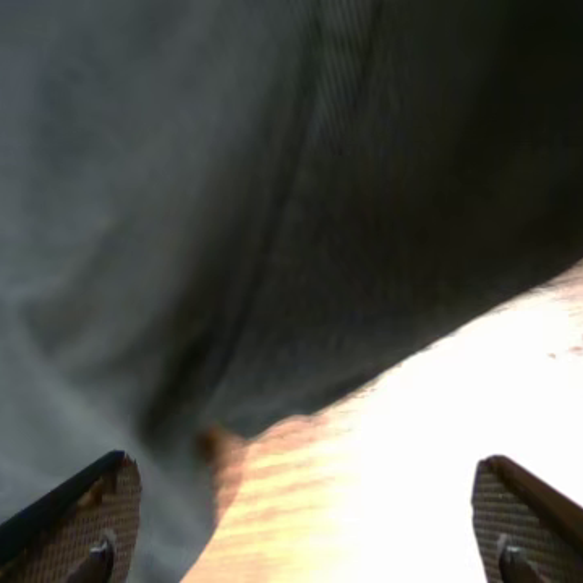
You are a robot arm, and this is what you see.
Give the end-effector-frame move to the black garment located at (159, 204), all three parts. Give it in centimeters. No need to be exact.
3 centimetres left, 4 centimetres up and 4 centimetres forward, gripper frame.
